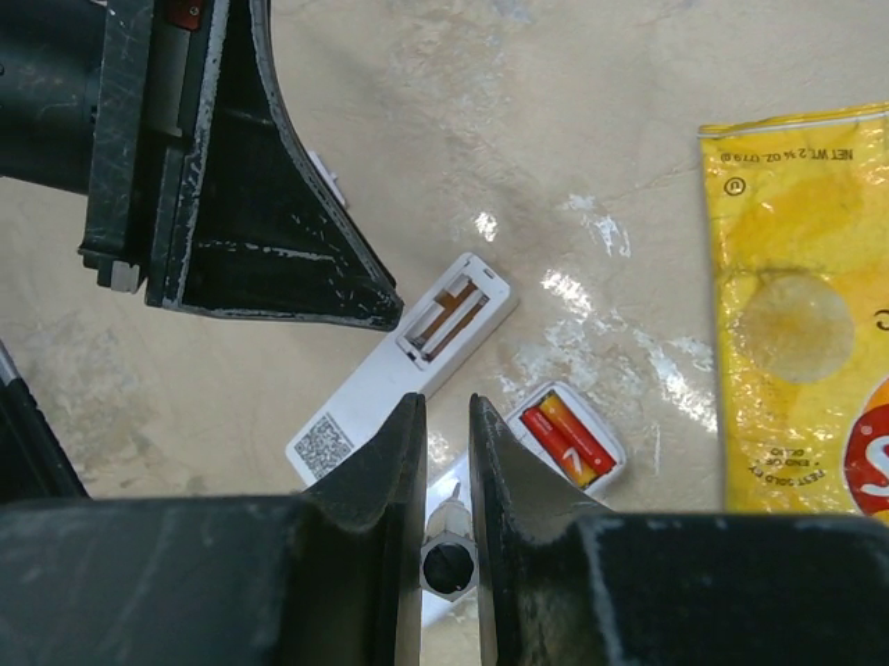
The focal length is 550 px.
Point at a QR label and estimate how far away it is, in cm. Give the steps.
Location: (327, 444)
Edge pixels: (303, 461), (342, 431)
Apparent size = sqrt((342 - 303)**2 + (461 - 431)**2) = 49 px
Actual size ~ 2.7 cm
Depth = focal length * actual size / apparent size = 550 * 2.7 / 49 = 30.3 cm
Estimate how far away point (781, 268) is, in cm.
23.6
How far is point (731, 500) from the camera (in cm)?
22.4
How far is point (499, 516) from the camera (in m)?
0.073
